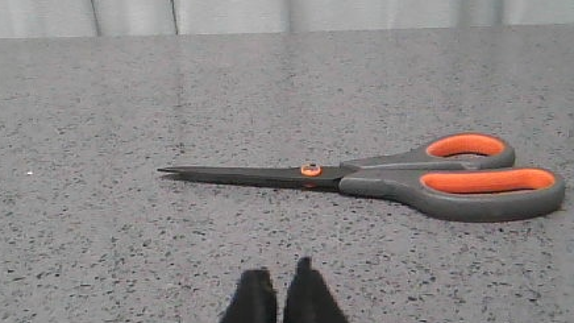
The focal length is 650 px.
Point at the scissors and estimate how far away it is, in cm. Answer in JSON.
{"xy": [460, 177], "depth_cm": 31.7}
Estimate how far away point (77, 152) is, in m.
0.379
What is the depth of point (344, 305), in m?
0.249
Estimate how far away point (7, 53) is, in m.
0.563
